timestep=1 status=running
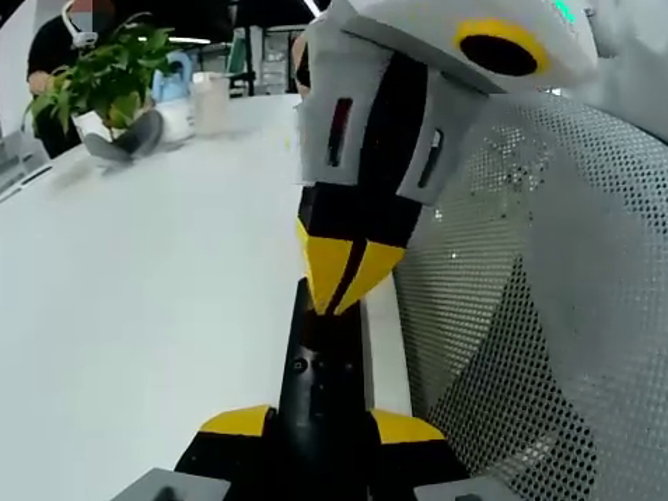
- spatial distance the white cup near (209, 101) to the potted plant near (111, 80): 22.5 cm
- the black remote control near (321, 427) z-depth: 9.4 cm
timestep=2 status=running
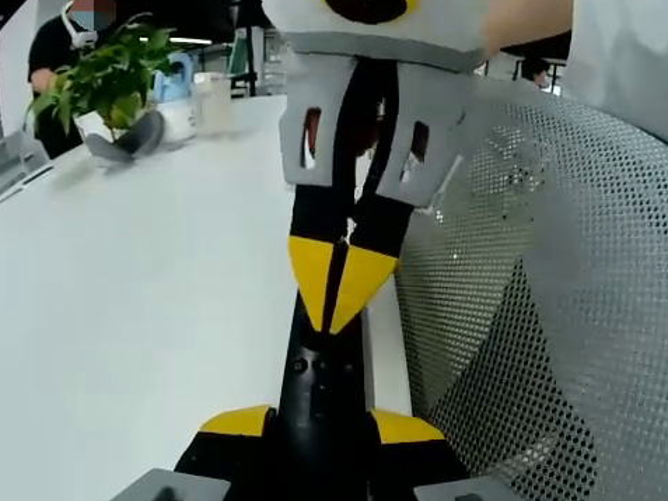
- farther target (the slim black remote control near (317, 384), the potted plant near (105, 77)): The potted plant
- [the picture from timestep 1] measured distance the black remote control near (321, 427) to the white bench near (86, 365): 15.3 cm
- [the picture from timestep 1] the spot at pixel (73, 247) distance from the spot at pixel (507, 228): 39.5 cm
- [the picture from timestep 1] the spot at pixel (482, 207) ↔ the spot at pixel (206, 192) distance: 28.9 cm
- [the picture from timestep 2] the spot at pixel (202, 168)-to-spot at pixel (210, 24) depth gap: 359.6 cm
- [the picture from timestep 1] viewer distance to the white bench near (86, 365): 12.5 cm
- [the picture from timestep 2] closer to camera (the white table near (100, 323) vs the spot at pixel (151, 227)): The white table near (100, 323)
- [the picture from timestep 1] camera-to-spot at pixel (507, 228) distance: 16.3 cm
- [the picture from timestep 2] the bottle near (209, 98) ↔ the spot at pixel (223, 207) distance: 34.4 cm
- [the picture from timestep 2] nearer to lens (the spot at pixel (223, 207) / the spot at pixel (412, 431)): The spot at pixel (412, 431)
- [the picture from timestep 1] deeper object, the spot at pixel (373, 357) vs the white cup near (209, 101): The white cup near (209, 101)
